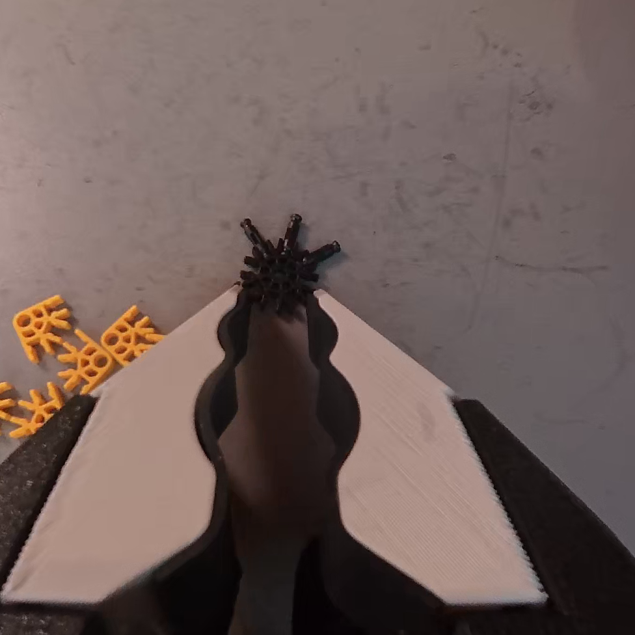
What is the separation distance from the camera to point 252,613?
12.7 centimetres

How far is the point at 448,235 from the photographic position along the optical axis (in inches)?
6.72

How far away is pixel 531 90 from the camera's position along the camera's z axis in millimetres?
194

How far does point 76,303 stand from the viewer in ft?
0.487

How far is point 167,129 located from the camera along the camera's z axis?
0.563 ft

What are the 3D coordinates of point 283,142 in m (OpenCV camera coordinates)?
(-0.012, -0.056, 0.175)

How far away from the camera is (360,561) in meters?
0.068

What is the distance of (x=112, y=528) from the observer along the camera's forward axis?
6.9cm

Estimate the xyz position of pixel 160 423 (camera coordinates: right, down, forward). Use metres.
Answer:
(-0.027, 0.019, 0.088)

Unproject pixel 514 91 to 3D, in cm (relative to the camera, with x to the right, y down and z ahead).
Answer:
(6.8, -7.7, 19.3)

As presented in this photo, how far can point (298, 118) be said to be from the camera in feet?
0.586

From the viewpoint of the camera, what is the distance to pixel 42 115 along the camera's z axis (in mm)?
168

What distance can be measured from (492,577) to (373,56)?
17.5 centimetres
